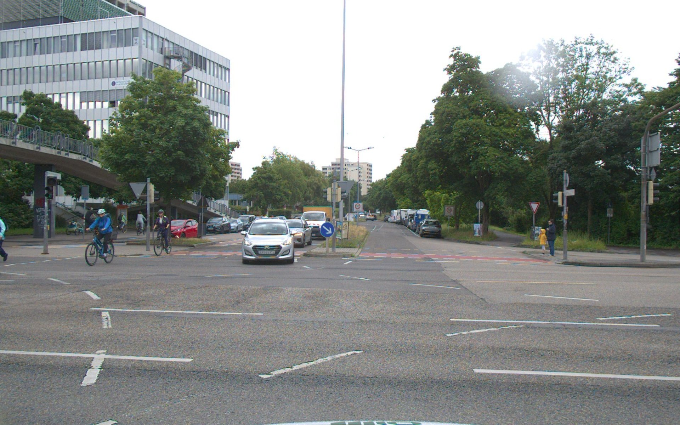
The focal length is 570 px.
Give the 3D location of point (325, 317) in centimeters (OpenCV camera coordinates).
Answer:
(-29, 151, 832)

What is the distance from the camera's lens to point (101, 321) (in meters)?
7.64

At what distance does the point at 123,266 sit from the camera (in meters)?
17.5

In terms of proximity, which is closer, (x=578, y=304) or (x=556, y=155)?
(x=578, y=304)

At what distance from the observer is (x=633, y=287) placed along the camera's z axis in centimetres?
1272

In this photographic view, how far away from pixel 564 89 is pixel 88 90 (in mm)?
63261

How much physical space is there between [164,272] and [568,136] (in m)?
32.9

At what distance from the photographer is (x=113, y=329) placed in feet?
23.7

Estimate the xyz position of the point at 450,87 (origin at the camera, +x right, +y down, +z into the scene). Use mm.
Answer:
(8372, -9225, 45534)

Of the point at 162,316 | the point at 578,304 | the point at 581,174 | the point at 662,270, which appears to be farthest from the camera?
the point at 581,174

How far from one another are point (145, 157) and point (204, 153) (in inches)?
121

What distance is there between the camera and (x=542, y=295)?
36.0 feet

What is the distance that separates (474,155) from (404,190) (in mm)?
36566

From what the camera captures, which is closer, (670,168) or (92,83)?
(670,168)

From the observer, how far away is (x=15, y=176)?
1706 inches

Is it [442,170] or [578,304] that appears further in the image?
[442,170]

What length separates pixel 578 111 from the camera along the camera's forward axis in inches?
1793

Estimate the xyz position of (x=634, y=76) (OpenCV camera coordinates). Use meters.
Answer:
(22.62, -9.88, 44.79)

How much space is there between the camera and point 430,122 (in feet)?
157

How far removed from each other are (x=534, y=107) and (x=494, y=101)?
128 inches

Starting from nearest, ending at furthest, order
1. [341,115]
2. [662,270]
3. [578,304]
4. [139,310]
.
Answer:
[139,310] < [578,304] < [662,270] < [341,115]

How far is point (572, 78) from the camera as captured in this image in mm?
40941

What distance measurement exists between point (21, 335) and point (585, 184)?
37.0 metres
